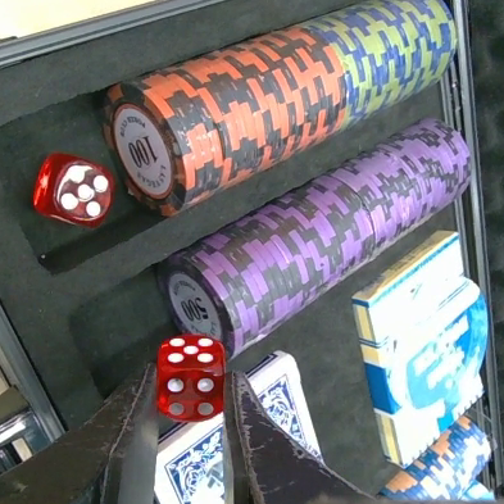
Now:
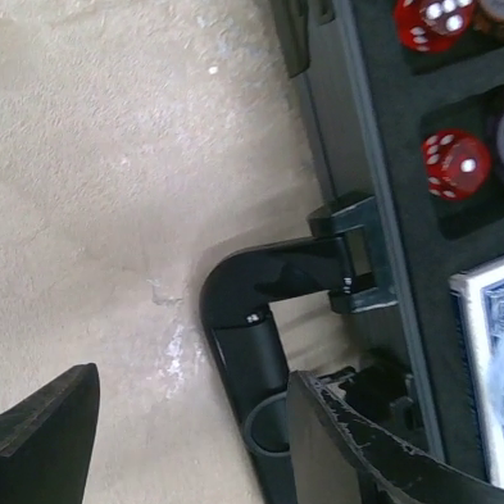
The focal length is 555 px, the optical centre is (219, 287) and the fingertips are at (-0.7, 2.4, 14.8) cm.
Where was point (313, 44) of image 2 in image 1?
out of view
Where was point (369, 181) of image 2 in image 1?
[22, 390]
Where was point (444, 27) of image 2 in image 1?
[84, 213]
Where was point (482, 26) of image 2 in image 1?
[134, 192]
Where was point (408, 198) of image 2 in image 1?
[70, 397]
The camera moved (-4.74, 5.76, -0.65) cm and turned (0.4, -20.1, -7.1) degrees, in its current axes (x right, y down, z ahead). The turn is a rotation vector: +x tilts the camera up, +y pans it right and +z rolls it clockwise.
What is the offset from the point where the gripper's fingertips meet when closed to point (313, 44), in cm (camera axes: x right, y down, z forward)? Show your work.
Match in image 1: out of view, so can't triangulate
Depth by eye ≈ 16.9 cm
Right of the camera = (x - centre x) * depth / focal length = (313 - 219) * 16.9 / 555 = 2.9 cm
Down from the camera = (y - centre y) * depth / focal length = (44 - 287) * 16.9 / 555 = -7.4 cm
Offset = (right, down, depth) - fingertips = (2.9, -7.4, 16.9) - (-0.7, 2.4, 14.8) = (3.6, -9.8, 2.1) cm
If I closed now, would that point be between the fingertips? no
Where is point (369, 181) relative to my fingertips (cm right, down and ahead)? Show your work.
Match in image 1: (22, 390)
Lens distortion: small
Corrected for the turn = (22, 390) rotated by (-0.4, 20.1, 7.1) degrees = (213, 376)
Disparity in y = 376 - 181 = 195 px
Pixels from centre = 376 - 287 = 89 px
Depth = (focal length * move down - pixels from centre * move ahead) / disparity = (555 * 5.76 - 89 * (-0.65)) / 195 = (3196.8 - (-57.85)) / 195 = 3254.65 / 195 = 16.7 cm
Right of the camera = (x - centre x) * depth / focal length = (369 - 219) * 16.7 / 555 = 4.5 cm
Down from the camera = (y - centre y) * depth / focal length = (181 - 287) * 16.7 / 555 = -3.2 cm
Offset = (right, down, depth) - fingertips = (4.5, -3.2, 16.7) - (-0.7, 2.4, 14.8) = (5.2, -5.6, 1.9) cm
If I closed now, would that point be between the fingertips? no
